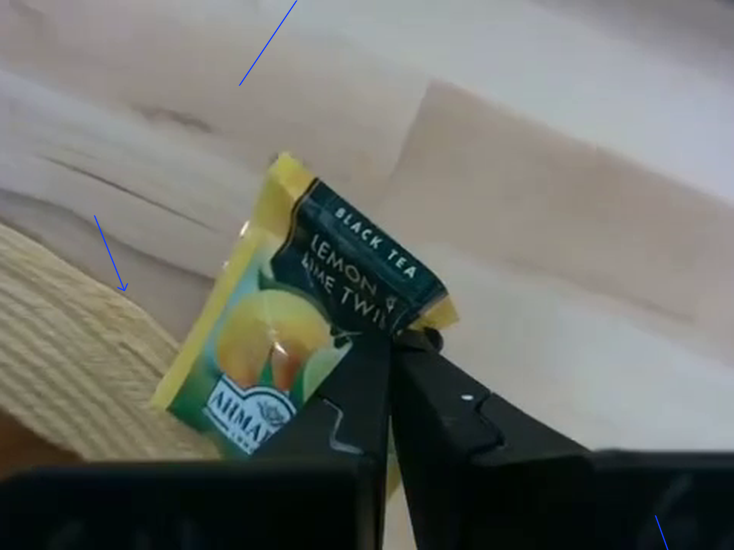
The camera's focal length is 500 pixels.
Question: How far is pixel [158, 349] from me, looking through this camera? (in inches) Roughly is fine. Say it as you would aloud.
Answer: Six inches.

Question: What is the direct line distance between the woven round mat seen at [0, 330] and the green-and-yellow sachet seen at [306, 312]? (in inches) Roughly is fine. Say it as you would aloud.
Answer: Four inches.

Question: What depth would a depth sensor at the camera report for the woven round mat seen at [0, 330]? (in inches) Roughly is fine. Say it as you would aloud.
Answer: Five inches.

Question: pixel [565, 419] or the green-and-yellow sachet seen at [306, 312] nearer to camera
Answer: The green-and-yellow sachet seen at [306, 312].

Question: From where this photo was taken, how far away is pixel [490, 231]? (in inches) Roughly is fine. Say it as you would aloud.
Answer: Six inches.

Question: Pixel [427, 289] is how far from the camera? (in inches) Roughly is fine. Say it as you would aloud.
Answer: Four inches.

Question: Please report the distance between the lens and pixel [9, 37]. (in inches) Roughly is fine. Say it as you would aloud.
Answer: Five inches.

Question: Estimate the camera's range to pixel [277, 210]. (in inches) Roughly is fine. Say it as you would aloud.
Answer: Five inches.

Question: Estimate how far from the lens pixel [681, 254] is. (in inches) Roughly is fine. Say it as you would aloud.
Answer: Six inches.

